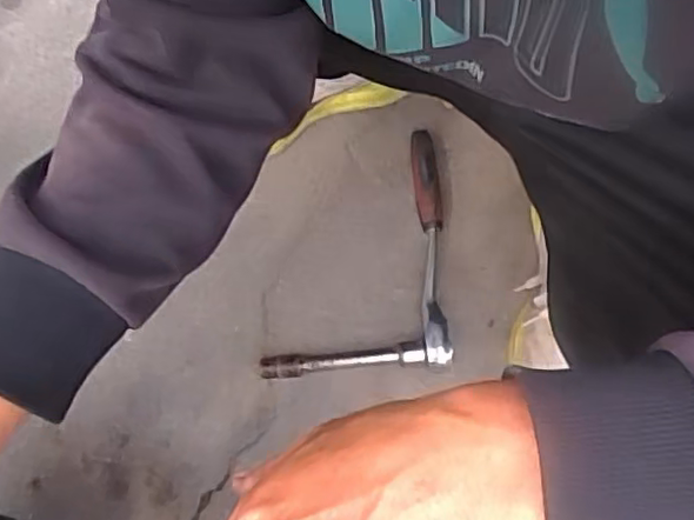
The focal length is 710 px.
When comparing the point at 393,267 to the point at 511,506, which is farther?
the point at 393,267

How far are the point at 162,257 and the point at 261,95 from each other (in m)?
0.097

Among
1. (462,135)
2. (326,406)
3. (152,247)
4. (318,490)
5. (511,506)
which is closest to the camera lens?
(511,506)

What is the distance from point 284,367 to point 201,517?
0.492 feet

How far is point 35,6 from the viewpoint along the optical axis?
2.506ft

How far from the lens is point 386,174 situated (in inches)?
28.40

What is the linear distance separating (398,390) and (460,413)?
42.7 centimetres

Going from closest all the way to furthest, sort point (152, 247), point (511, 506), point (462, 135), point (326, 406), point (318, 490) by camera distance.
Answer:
point (511, 506), point (318, 490), point (152, 247), point (326, 406), point (462, 135)

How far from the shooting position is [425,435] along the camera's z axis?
0.244 m

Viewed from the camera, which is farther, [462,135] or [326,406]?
[462,135]

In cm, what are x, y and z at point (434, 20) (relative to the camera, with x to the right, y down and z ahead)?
(4.4, -11.9, 35.1)

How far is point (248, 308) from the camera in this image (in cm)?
68.2

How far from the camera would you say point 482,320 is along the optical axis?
26.95 inches

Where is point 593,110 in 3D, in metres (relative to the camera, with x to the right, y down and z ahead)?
(0.124, -0.075, 0.354)

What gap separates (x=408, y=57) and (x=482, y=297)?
1.194 ft

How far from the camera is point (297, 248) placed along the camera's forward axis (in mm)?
705

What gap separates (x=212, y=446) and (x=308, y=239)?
219 mm

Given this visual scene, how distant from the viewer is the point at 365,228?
2.333 feet

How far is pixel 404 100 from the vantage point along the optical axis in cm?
73.4

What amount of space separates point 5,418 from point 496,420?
20.8 centimetres

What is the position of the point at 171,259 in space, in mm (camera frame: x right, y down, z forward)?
(-85, 0, 342)

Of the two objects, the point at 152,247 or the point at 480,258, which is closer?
the point at 152,247

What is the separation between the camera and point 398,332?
683 millimetres
